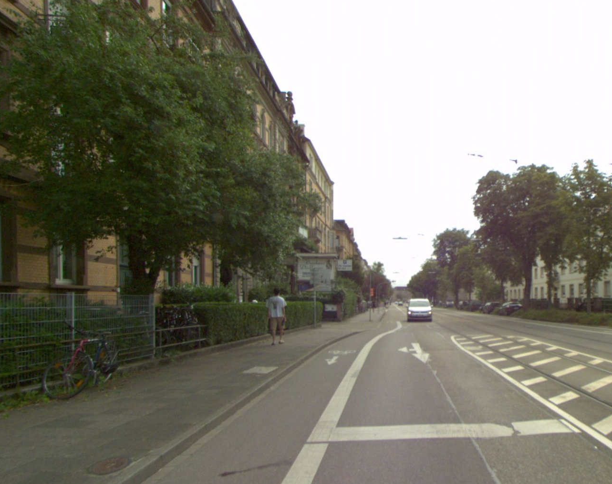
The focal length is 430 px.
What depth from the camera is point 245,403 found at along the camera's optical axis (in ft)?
22.8

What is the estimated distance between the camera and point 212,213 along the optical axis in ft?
37.3

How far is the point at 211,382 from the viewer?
863cm

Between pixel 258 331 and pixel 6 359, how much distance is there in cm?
875

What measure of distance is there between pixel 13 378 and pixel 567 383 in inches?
350

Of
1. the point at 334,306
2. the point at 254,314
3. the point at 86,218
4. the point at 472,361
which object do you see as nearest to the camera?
the point at 86,218

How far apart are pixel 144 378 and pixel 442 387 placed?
576 cm

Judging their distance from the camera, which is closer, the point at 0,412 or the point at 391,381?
the point at 0,412

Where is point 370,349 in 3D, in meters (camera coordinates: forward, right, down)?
(13.85, 2.15, 3.49)

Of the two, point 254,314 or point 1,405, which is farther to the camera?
point 254,314

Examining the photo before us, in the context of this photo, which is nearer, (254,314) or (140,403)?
(140,403)

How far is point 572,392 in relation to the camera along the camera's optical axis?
6.49 m

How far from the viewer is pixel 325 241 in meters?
63.4

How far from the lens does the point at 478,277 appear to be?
55.2m

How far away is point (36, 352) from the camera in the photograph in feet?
24.0

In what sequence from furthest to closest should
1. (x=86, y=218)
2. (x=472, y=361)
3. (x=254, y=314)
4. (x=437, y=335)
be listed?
(x=437, y=335) > (x=254, y=314) > (x=472, y=361) > (x=86, y=218)

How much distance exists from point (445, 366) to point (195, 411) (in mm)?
5966

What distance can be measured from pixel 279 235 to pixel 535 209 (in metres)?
24.0

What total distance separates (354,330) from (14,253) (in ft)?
46.6

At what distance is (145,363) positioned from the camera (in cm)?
965

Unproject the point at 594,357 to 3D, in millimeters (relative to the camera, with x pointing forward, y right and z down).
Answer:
(10275, 8009, 3138)

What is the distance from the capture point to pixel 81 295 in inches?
614

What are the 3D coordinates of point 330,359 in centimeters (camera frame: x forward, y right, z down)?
(1190, 74, 322)
